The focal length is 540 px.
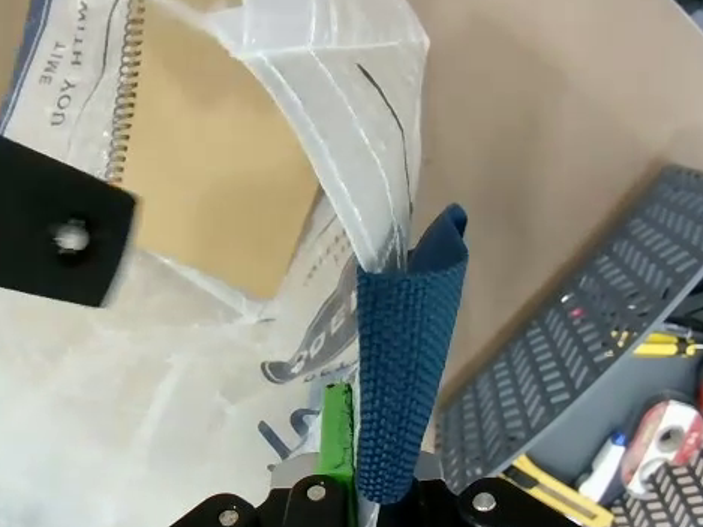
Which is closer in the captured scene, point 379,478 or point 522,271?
point 379,478

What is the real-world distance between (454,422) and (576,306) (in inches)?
4.84

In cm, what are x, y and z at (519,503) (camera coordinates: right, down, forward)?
(3.3, 4.6, 9.4)

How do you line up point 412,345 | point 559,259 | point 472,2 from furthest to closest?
1. point 559,259
2. point 472,2
3. point 412,345

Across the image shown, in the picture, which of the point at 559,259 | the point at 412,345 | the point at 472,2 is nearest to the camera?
the point at 412,345

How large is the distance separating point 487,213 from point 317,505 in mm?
302

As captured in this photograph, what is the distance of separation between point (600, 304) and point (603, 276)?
0.03 meters

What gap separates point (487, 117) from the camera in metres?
0.35

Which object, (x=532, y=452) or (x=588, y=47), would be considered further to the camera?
(x=532, y=452)

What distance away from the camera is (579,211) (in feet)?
1.19

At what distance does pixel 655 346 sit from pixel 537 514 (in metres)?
0.35

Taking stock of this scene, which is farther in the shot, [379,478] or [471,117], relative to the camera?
[471,117]

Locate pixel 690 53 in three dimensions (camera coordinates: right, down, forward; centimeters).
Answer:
(24.5, -15.3, 31.6)

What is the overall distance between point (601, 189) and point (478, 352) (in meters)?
0.15

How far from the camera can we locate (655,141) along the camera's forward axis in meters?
0.34

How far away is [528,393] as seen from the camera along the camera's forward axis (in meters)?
0.32

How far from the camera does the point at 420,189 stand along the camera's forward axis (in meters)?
0.37

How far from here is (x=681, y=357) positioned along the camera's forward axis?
38.9cm

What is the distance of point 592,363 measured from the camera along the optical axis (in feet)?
0.93

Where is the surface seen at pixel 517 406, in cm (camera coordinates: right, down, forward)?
(10.5, 8.7, 32.0)

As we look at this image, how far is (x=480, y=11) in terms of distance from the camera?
0.32 metres

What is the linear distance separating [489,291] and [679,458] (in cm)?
24.4

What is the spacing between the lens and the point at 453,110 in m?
0.35
